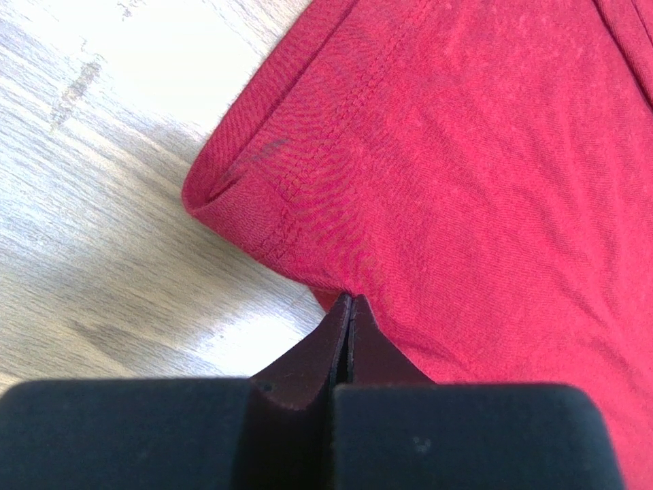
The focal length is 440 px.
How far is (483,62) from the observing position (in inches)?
7.27

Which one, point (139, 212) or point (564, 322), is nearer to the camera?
point (139, 212)

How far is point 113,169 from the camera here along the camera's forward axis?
14.8cm

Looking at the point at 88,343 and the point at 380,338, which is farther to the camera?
the point at 88,343

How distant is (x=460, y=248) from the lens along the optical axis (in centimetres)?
20.2

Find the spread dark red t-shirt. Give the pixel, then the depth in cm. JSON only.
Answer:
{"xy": [546, 204], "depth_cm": 21.5}

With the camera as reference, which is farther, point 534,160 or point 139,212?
point 534,160

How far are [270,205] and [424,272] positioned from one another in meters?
0.078

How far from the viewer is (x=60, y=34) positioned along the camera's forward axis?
137 mm

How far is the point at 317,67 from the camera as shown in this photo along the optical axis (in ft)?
0.532

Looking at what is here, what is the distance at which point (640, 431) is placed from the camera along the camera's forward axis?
29.3cm

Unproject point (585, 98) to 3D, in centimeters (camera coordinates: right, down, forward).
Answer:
(13.0, -7.4, 20.9)

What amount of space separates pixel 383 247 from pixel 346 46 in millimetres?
79

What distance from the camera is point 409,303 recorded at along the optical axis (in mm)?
198

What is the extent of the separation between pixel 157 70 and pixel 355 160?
74 mm

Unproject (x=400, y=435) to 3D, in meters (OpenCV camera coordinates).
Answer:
(0.005, 0.013, 0.031)

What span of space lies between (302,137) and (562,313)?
0.177 meters

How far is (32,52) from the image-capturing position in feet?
0.444
